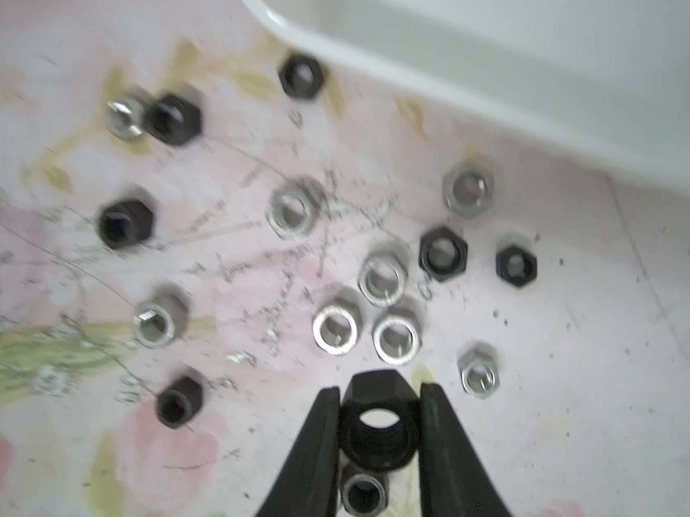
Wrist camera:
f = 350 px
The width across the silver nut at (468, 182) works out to 1.1 in.
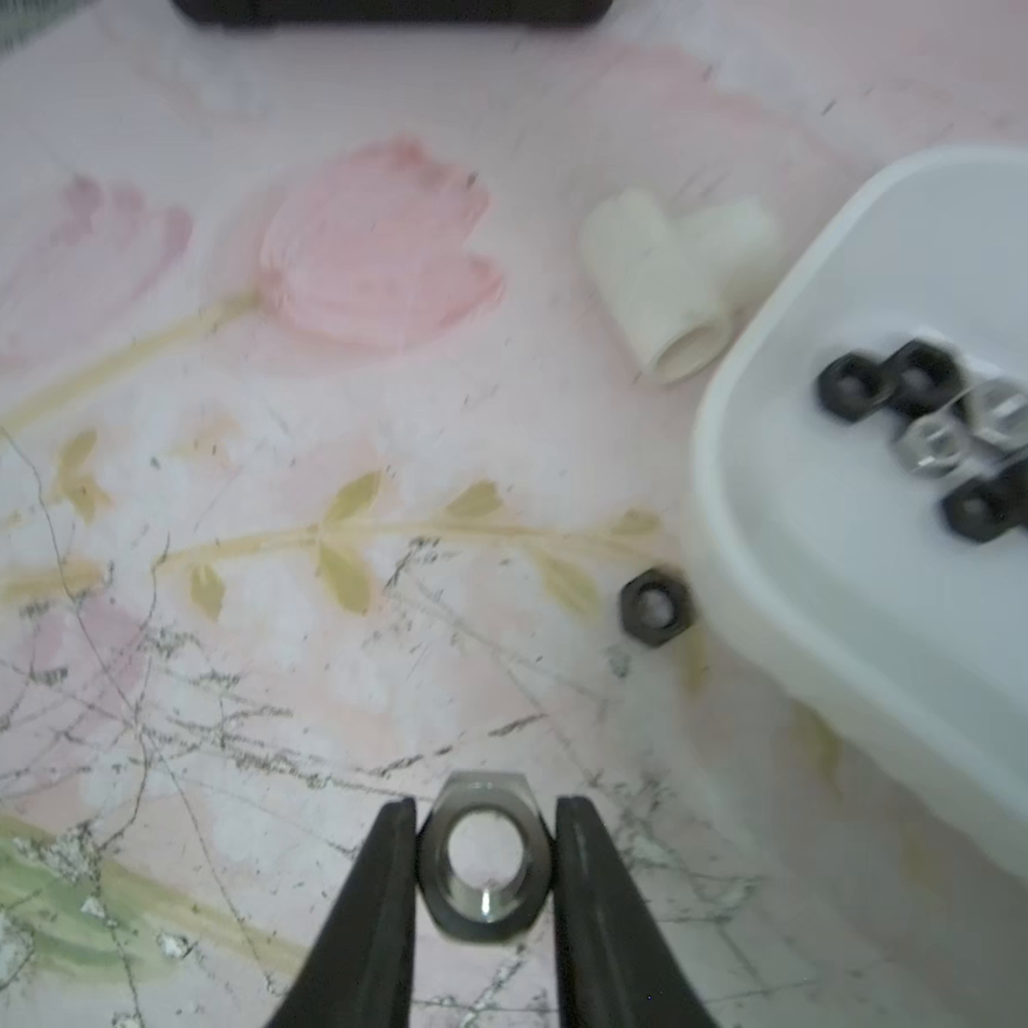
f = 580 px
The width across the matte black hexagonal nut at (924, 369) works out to 0.9 in.
